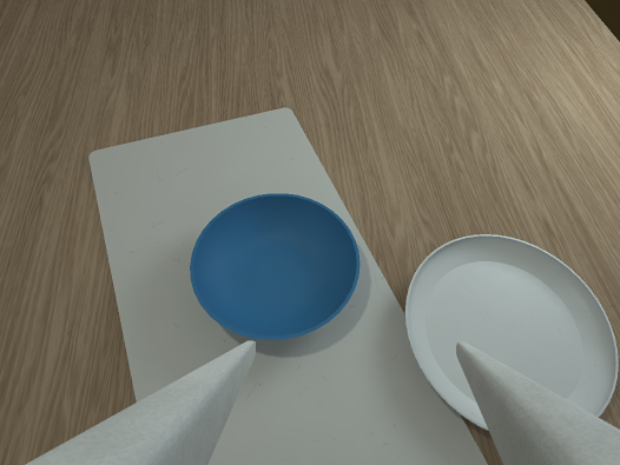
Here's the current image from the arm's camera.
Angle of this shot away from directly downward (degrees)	33
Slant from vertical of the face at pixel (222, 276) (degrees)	58
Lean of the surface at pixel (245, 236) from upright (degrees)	58
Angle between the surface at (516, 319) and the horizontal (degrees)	0
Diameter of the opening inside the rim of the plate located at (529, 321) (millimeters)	183
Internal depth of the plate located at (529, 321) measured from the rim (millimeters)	16
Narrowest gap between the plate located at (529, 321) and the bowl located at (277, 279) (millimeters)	47
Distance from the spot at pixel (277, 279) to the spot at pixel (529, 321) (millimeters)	236
